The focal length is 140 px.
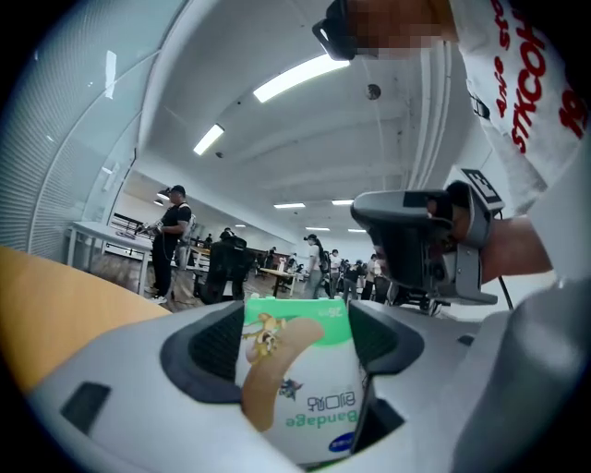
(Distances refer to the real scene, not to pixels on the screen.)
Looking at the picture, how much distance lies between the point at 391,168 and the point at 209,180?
4827mm

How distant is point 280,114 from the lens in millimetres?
2018

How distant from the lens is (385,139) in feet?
6.624

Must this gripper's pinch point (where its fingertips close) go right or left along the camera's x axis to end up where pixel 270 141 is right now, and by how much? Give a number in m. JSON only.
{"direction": "left", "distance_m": 0.598}

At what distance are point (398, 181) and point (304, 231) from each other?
4015 millimetres

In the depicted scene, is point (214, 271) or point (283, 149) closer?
point (214, 271)

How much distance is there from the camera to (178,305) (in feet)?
4.414

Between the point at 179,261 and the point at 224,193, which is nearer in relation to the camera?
the point at 179,261

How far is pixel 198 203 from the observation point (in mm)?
3581

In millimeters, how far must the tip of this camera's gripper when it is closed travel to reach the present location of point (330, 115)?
2819

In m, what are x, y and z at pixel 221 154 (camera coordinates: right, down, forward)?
(-1.485, -1.599, 2.306)

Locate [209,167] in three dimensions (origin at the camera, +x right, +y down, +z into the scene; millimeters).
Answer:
(-2555, -1995, 3424)

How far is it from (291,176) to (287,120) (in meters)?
1.784

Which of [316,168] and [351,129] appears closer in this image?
[351,129]

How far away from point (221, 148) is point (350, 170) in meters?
3.343

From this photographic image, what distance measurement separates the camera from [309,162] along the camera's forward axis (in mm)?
3180

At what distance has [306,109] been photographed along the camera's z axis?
1863mm

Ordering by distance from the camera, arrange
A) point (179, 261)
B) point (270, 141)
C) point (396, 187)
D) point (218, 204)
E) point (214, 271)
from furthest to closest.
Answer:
point (218, 204)
point (396, 187)
point (270, 141)
point (179, 261)
point (214, 271)

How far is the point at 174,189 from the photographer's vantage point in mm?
1393

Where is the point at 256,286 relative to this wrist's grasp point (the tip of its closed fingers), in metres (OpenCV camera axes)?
(-1.114, 1.354, 3.487)

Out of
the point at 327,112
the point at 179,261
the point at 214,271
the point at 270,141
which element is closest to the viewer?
the point at 214,271

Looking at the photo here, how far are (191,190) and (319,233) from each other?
490.7cm

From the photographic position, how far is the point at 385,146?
2.179 meters

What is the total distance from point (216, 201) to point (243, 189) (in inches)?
43.72

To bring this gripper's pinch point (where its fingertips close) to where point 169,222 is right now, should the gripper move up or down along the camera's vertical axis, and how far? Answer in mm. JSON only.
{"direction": "up", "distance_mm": 221}

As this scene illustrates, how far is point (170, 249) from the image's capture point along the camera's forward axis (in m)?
1.370

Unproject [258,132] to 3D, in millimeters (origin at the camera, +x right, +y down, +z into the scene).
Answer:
(-815, -2192, 2486)
